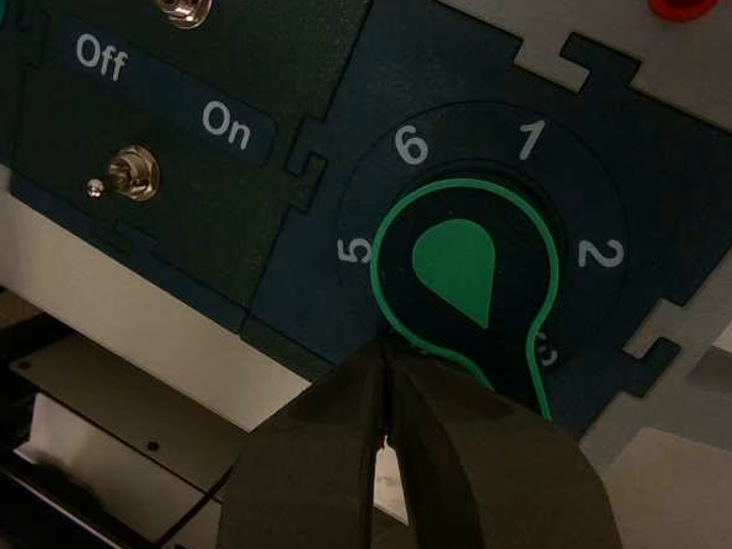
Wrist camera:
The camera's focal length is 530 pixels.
Q1. Depth estimate for the knob at pixel (465, 281), please. (in inches) Number only.
A1. 4.6

Q2. Can you measure the knob at pixel (465, 281) to the spot at (506, 117) in inches? Number only.
A2. 1.6

Q3. Which is closer: the spot at (582, 468), the spot at (529, 212)?
A3. spot at (582, 468)

Q4. distance the spot at (278, 478) and the spot at (529, 212)
(in inches) Number only.
A4. 2.8

Q5. What's the distance from my viewpoint to the spot at (278, 478) in inches? Number only.
A5. 2.9

Q6. Give me the range from the camera to the spot at (506, 117). (in inches) Number only.
A6. 4.9

Q7. Depth check: is the spot at (69, 276) in front of the spot at (624, 486) from the camera's point of view? Answer yes or no.
A7. no

Q8. How far away does the spot at (711, 179) sit from the point where this was shot in inches? Number only.
A8. 4.5

